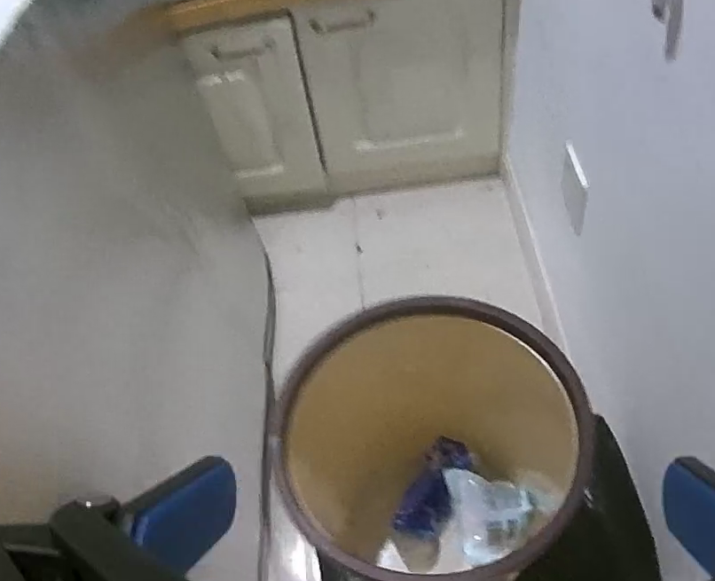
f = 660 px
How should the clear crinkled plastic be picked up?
Reach in from above and pinch a raised fold of it gently, since it is thin and flexible.
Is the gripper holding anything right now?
No, the gripper's blue-padded fingers are apart with nothing held between them.
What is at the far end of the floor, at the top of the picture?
It is a pair of pale cabinet doors with handles.
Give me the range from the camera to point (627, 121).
24.4 inches
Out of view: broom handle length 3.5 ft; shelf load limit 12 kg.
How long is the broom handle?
The broom handle is 3.5 ft long.
